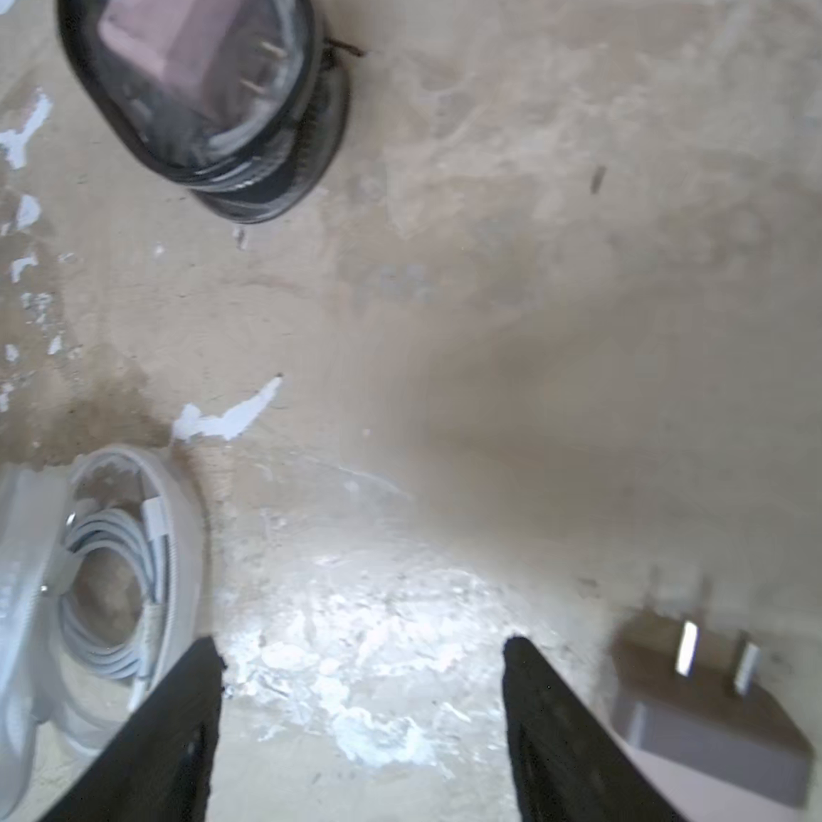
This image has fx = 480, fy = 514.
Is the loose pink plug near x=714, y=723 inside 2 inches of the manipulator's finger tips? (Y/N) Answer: N
